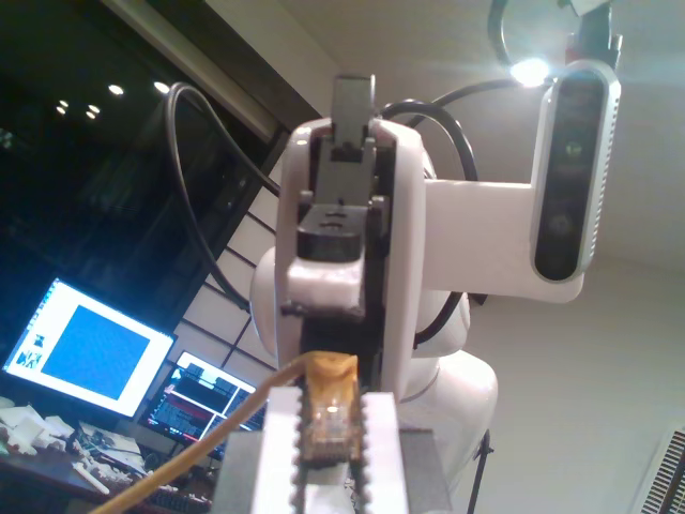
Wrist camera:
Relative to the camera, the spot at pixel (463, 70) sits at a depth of 2.40 meters.
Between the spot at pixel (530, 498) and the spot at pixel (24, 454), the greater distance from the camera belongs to the spot at pixel (530, 498).
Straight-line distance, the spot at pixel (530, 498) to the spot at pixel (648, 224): 1.18 meters.
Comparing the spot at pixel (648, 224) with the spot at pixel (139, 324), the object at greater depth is the spot at pixel (648, 224).
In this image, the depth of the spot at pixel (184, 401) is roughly 2.44 meters.
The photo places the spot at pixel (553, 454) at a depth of 2.62 meters.
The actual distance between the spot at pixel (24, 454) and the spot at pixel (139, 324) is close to 0.58 meters.
